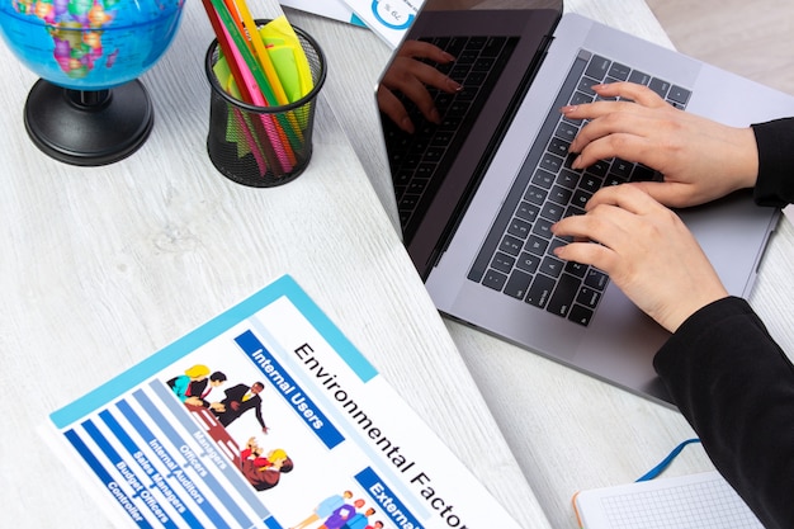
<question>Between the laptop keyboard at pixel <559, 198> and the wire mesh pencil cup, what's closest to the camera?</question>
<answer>wire mesh pencil cup</answer>
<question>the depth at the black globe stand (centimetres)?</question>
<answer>115</answer>
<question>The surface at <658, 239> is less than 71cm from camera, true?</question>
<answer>no</answer>
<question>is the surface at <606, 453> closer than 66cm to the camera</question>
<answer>no</answer>
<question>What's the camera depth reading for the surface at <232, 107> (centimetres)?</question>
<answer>111</answer>
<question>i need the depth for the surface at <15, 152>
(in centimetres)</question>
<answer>115</answer>
